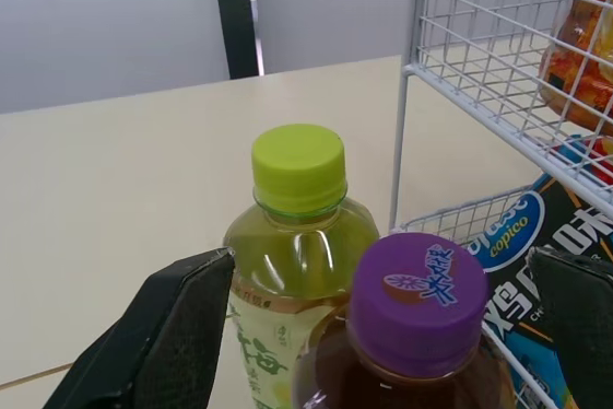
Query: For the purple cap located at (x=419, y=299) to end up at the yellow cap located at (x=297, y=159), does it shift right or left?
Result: Left.
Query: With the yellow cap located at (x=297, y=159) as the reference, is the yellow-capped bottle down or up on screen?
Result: Down.
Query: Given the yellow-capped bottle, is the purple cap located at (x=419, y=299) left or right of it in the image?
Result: Right.
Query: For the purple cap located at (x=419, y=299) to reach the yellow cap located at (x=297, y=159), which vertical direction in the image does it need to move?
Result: Up.
